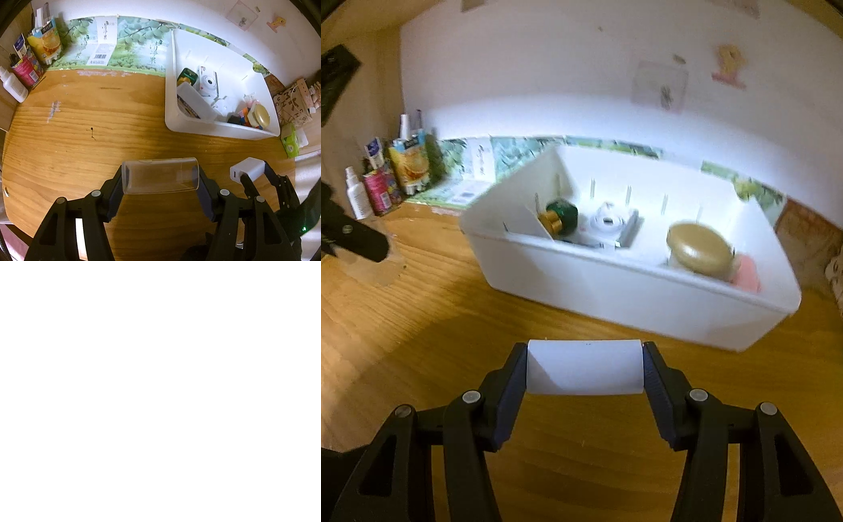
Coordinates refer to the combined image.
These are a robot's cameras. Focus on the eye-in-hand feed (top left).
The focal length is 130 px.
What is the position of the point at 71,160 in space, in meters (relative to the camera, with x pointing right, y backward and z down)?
(-0.163, -0.190, 0.053)

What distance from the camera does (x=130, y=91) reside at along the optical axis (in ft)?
0.84

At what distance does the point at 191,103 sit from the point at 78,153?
0.726 ft

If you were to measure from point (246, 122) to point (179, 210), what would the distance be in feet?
0.81

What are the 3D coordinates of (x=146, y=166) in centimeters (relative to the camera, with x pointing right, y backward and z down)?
(-1.1, -9.9, 2.9)

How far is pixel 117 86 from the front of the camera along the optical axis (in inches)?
9.99

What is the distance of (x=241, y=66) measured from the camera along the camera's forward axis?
321mm

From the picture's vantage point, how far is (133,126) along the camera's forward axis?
0.777 ft

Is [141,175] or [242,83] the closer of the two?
[141,175]

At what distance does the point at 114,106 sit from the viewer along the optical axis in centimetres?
24.0

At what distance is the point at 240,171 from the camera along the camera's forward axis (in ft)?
0.57

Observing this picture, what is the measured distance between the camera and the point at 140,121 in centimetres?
24.3

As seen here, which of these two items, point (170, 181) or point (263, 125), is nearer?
point (170, 181)

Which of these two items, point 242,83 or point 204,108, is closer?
point 204,108

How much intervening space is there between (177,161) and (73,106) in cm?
23.8

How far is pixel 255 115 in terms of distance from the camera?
8.34 inches

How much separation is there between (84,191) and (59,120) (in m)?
0.15

